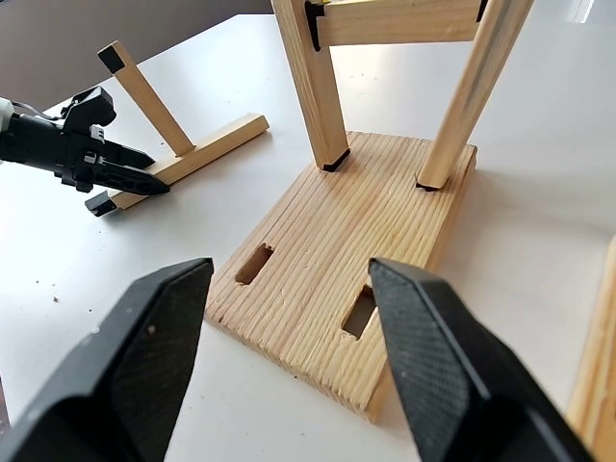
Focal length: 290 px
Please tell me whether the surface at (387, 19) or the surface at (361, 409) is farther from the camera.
the surface at (387, 19)
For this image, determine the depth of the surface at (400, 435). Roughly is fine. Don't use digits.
one hundred forty-eight millimetres
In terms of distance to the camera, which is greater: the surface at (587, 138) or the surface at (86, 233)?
the surface at (86, 233)
